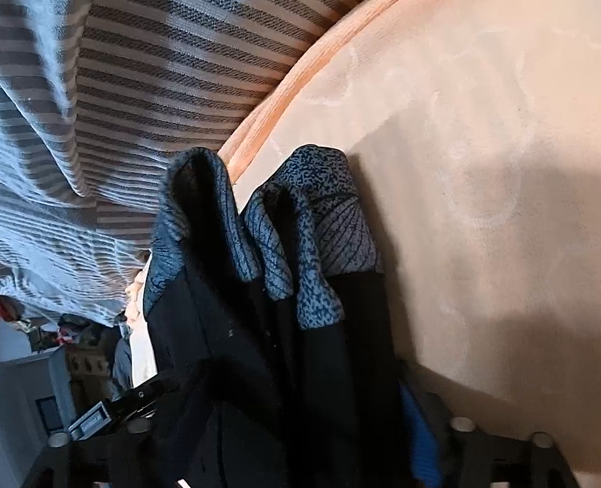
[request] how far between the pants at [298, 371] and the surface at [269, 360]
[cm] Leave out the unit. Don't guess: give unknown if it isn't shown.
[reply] 1.1
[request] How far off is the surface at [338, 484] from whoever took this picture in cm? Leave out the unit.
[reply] 8.2
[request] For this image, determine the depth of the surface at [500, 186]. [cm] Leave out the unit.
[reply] 8.8
